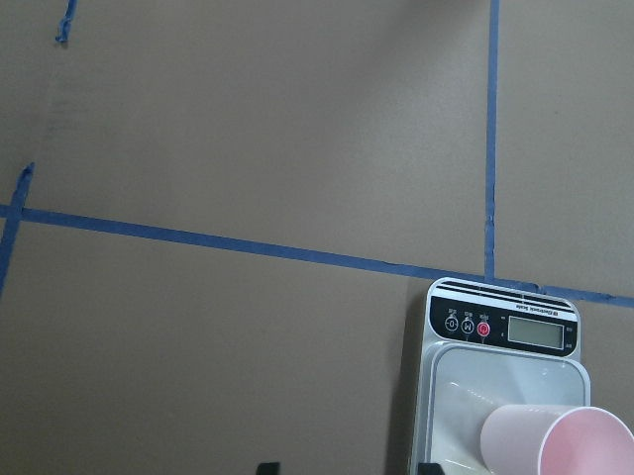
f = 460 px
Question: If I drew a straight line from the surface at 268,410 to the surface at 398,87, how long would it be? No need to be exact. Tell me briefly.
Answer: approx 31 centimeters

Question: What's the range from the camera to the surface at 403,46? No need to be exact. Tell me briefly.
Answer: Around 45 centimeters.

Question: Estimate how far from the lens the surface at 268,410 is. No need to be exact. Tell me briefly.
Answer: The camera is 36 centimeters from the surface at 268,410.

